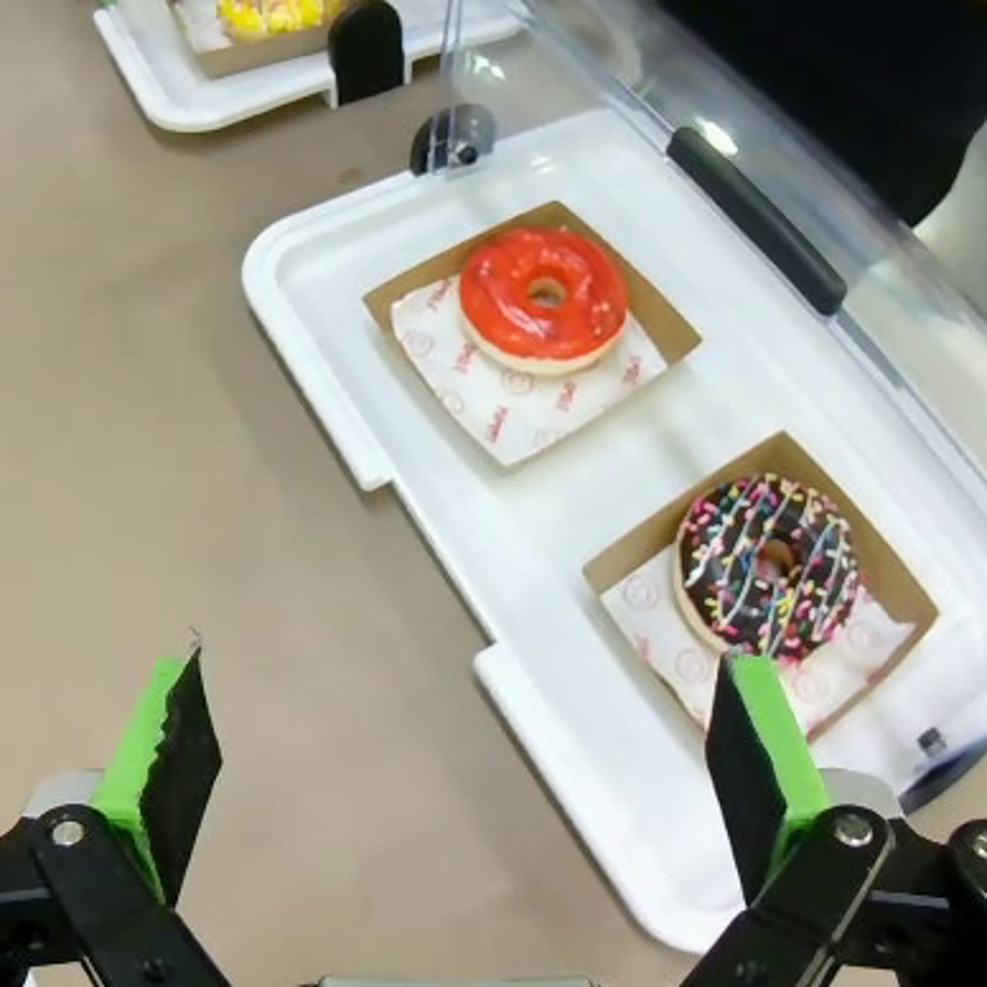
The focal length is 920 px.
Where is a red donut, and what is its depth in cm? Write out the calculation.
Location: (545, 293)
Edges: (461, 302), (627, 302)
Size in the image = 627 - 461 = 166 px
Physical size ~ 9.1 cm
Distance = focal length * physical size / size in the image = 920 * 9.1 / 166 = 50.4 cm
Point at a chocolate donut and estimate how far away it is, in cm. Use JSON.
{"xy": [764, 581], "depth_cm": 41.4}
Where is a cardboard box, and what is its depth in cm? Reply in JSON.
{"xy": [889, 581], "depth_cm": 42.5}
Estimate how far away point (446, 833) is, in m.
0.386
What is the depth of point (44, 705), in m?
0.404
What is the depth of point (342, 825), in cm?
38.6
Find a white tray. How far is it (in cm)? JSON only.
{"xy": [606, 733], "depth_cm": 40.5}
